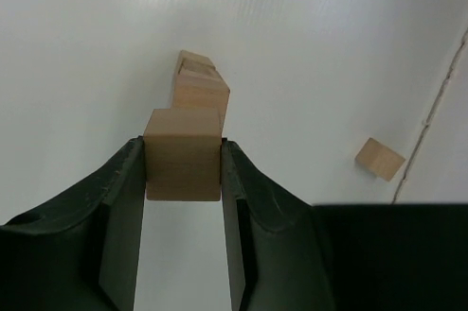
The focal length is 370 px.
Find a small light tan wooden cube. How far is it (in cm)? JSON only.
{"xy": [183, 168], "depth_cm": 14.8}
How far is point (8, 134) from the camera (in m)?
0.376
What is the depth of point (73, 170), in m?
0.391
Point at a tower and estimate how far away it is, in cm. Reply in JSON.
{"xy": [199, 87], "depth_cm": 20.0}
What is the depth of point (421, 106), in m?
0.398
